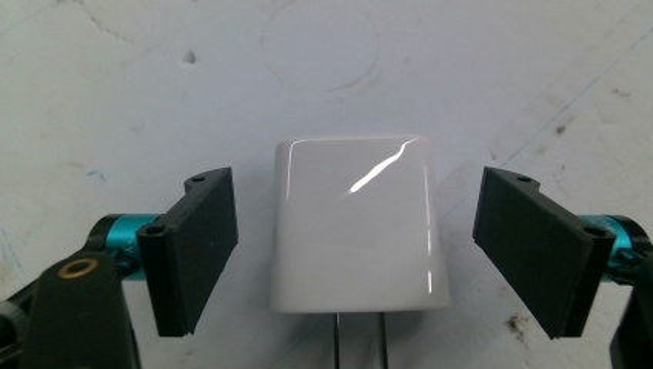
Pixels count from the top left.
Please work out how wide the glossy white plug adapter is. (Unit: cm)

4.3 cm

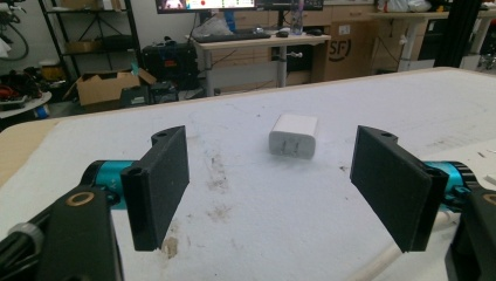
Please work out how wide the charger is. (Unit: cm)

4.5 cm

